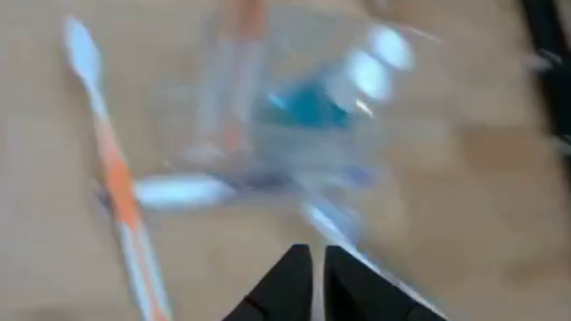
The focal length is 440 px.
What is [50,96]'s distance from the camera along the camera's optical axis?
22.5cm

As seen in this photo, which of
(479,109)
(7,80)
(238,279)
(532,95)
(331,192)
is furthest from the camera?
(532,95)

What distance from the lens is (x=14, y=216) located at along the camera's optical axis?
20.1cm

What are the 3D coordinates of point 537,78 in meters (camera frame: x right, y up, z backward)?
(0.312, 0.100, -0.553)

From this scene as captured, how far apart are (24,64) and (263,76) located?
0.481ft

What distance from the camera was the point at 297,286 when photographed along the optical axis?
78mm

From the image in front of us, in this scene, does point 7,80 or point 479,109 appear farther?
point 479,109

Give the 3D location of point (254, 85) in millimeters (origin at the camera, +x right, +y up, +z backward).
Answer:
(-22, 51, -301)

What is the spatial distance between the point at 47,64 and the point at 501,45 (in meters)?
0.484

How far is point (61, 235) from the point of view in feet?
0.689

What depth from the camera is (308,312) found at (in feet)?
0.238

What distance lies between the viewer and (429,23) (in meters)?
0.444

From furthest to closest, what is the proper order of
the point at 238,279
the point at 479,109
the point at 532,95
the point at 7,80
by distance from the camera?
the point at 532,95 → the point at 479,109 → the point at 238,279 → the point at 7,80

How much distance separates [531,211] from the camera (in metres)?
0.467

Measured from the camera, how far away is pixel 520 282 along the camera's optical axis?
0.422 m

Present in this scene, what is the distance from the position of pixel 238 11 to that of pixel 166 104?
0.094 meters

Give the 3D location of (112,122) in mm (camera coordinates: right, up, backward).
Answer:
(-95, 21, -239)

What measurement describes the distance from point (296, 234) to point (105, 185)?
0.405 feet

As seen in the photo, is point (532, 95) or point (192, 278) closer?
point (192, 278)

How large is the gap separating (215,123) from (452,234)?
0.234 meters

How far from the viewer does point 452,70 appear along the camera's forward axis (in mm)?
446

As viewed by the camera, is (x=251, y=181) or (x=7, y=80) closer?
(x=7, y=80)

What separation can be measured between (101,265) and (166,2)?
0.546 ft
